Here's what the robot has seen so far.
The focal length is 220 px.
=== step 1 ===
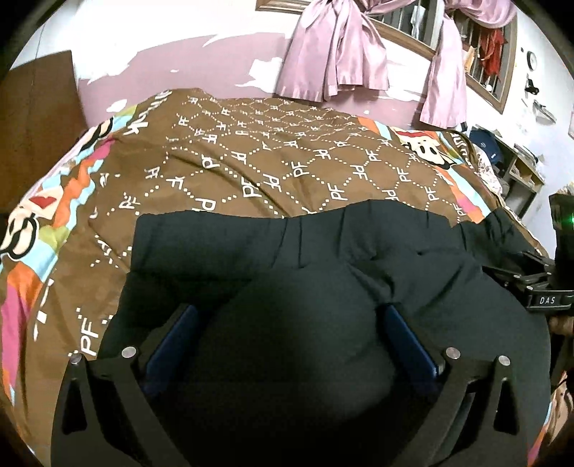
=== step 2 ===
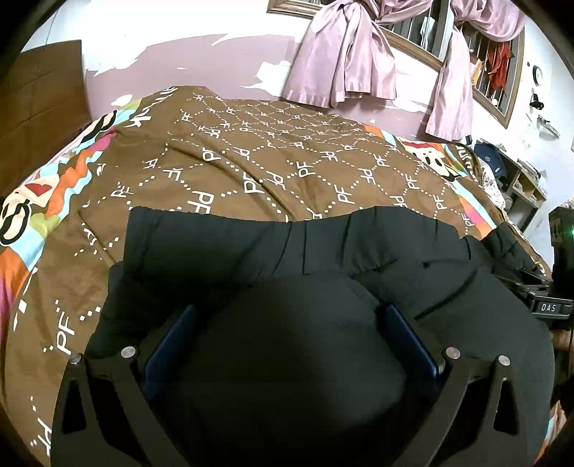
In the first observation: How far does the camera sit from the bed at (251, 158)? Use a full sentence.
The camera's distance to the bed at (251, 158) comes out to 0.33 meters.
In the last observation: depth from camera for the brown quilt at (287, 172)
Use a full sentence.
The brown quilt at (287, 172) is at a depth of 0.32 meters.
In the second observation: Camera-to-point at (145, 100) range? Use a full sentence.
The image puts the point at (145, 100) at a depth of 0.49 meters.
